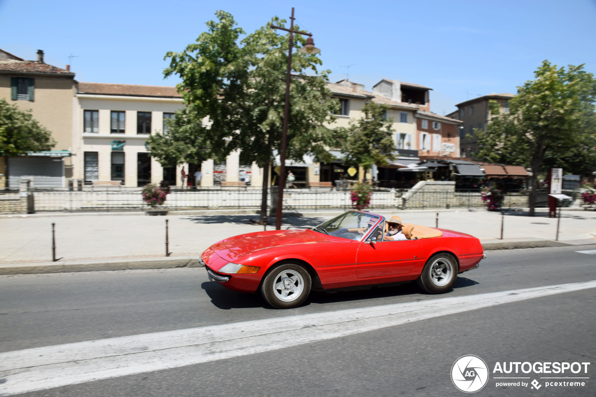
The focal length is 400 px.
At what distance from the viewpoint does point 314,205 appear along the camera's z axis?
20.4 metres

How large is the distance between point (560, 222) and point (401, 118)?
28.2m

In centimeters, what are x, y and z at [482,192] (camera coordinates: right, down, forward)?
(1076, -33, 2322)

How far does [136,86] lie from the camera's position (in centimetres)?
3938

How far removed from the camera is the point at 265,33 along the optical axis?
14383 mm

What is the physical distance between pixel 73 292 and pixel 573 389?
6530 millimetres

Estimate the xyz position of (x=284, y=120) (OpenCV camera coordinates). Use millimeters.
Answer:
(-415, -2361, 12023)

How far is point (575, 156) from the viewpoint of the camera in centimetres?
3422

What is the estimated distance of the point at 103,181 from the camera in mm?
36562

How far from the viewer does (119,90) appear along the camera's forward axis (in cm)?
3797

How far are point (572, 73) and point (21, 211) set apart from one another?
2837cm

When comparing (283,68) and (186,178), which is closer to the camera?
(283,68)

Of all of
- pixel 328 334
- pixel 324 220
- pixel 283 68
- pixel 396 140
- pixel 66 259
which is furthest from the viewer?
pixel 396 140

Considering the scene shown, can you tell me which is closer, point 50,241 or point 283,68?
point 50,241

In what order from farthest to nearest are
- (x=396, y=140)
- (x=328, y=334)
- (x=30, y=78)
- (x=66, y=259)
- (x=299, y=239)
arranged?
(x=396, y=140) > (x=30, y=78) > (x=66, y=259) > (x=299, y=239) > (x=328, y=334)

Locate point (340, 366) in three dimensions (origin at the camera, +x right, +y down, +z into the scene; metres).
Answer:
(0.41, 1.61, 3.82)

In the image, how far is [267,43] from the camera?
14391 mm

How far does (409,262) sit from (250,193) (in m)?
14.0

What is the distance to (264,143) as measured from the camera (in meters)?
15.1

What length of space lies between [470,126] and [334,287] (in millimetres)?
56351

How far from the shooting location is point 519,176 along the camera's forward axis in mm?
28125

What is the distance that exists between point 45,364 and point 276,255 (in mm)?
2701

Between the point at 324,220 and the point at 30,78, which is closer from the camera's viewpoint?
the point at 324,220
